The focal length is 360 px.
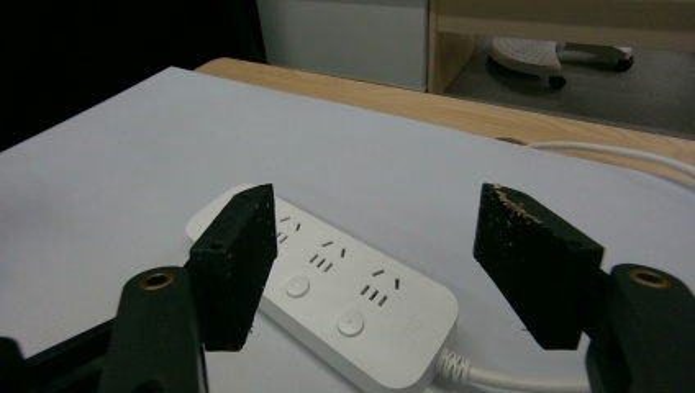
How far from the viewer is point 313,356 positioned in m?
0.218

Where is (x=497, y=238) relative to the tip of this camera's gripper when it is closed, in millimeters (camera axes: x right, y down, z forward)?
(31, 5, -18)

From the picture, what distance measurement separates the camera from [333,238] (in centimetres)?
24.6

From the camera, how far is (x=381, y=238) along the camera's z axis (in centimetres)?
28.1

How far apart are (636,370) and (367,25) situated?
156.1 centimetres

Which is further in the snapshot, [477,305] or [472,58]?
[472,58]

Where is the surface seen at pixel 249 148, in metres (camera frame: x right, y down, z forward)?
(-0.109, -0.054, 0.402)

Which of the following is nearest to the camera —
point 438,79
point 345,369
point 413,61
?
point 345,369

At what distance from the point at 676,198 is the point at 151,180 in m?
0.475

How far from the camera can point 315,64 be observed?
1649 millimetres

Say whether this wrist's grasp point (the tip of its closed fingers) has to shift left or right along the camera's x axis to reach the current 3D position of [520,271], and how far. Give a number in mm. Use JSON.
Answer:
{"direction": "right", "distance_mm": 33}

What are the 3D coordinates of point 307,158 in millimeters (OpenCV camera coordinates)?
(-41, -40, 374)

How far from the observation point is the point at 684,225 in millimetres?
255

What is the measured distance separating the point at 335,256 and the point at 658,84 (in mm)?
1919

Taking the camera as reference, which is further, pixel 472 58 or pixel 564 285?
pixel 472 58

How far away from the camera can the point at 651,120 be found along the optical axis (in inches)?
52.44

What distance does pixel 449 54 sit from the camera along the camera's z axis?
1590 mm

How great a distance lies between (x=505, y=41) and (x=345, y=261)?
1.902 m

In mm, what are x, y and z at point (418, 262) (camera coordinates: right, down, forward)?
(52, 49, 260)

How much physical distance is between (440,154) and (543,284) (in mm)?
285

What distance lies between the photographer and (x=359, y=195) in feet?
1.054

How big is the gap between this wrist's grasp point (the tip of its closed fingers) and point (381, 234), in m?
0.174

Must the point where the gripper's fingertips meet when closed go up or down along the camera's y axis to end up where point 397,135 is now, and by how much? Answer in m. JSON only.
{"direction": "up", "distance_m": 0.072}

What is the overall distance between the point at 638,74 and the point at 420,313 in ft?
6.510

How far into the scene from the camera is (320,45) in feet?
5.170

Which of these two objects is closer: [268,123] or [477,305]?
[477,305]

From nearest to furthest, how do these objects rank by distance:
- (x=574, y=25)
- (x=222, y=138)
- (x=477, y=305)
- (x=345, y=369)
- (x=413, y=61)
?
(x=345, y=369), (x=477, y=305), (x=222, y=138), (x=574, y=25), (x=413, y=61)
